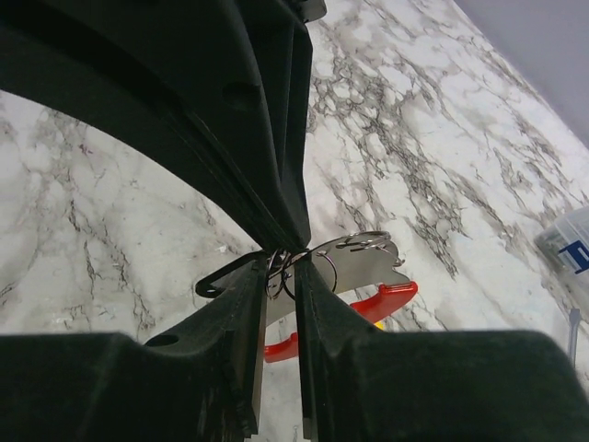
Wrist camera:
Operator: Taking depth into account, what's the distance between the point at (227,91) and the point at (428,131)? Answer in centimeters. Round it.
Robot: 42
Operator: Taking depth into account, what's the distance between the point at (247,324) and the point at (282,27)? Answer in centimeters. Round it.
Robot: 9
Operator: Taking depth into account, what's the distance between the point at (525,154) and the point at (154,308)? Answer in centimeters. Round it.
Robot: 48
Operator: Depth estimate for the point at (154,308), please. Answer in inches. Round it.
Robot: 10
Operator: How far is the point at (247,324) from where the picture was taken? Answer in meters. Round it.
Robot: 0.10
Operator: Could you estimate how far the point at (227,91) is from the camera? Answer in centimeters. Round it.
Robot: 8
